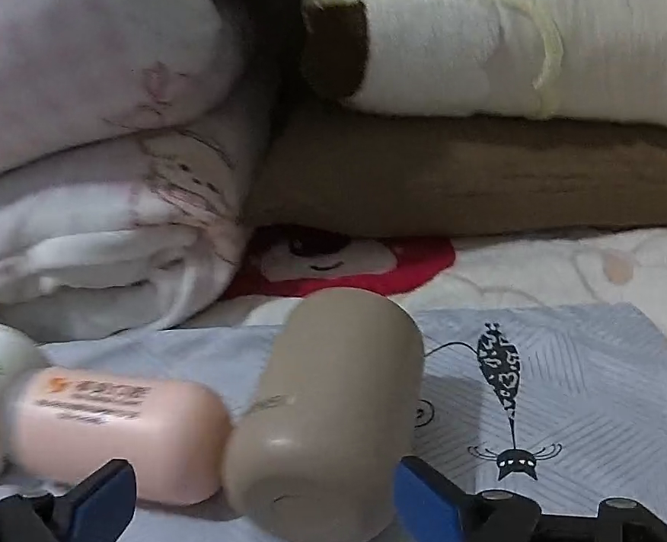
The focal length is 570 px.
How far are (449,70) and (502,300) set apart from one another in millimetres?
173

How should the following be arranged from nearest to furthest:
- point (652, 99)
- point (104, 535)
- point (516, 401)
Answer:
point (104, 535)
point (516, 401)
point (652, 99)

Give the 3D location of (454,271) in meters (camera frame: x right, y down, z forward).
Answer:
(0.097, -0.001, 0.445)

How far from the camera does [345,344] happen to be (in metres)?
0.247

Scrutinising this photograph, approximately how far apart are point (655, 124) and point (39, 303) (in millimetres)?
540

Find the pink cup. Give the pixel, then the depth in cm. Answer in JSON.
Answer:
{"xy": [119, 430], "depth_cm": 23.7}

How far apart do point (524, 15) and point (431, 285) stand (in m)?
0.220

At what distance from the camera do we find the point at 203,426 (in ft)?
0.803

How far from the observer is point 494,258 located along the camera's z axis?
45.7 centimetres

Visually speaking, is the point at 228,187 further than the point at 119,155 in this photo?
Yes

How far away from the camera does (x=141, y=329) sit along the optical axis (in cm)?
39.1

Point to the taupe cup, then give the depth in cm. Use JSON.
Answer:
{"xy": [325, 422], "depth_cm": 21.2}

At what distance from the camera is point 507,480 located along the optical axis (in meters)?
0.256

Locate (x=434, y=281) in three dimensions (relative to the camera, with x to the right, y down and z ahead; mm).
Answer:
(78, 7, 434)

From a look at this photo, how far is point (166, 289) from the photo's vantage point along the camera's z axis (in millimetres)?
383

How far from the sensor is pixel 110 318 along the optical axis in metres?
0.393

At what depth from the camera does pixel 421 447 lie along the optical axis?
0.924 feet

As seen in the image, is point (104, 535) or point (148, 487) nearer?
point (104, 535)
